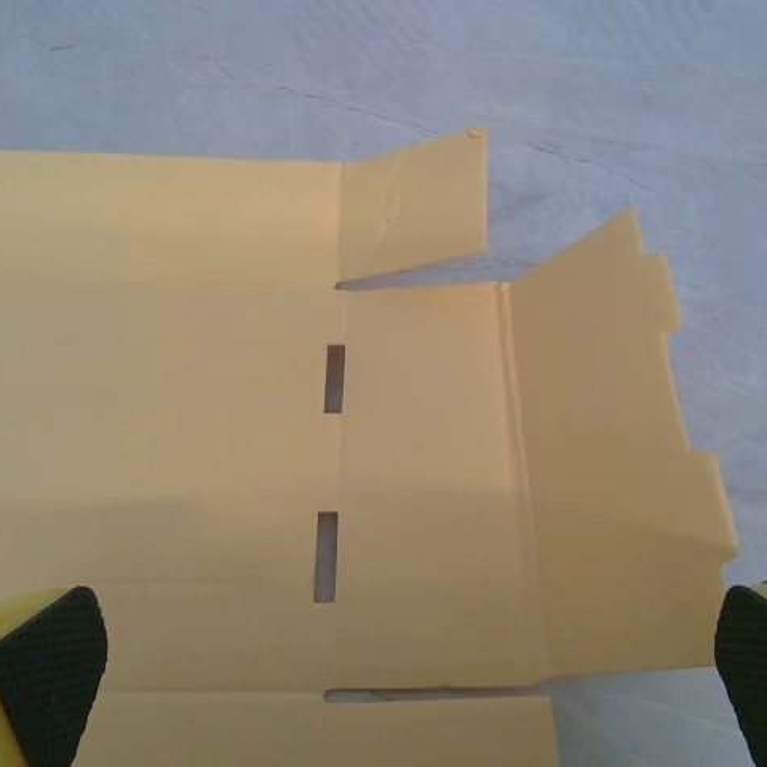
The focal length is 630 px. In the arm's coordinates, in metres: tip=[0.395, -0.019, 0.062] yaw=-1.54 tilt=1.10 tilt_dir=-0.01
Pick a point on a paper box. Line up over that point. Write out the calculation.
Paper box: at (130, 326)
Where the gripper would land: (392, 688)
Offset right in the image ≈ -0.075 m
Offset up in the image ≈ 0.093 m
Image right, in the arm's axes = (cos(yaw), sin(yaw)) = (cos(-1.54), sin(-1.54)) = (0.031, -1.000)
Image up, in the arm's axes = (-sin(yaw), cos(yaw)) = (1.000, 0.031)
Move = offset right × image right + offset up × image up = -0.075 × (0.031, -1.000) + 0.093 × (1.000, 0.031) = (0.091, 0.078) m
Goal = tip + move = (0.395, -0.019) + (0.091, 0.078) = (0.486, 0.059) m
Distance to move = √(0.091² + 0.078²) = 0.120 m
Lined up already (within 0.02 m)? 0.120 ≥ 0.02, so no
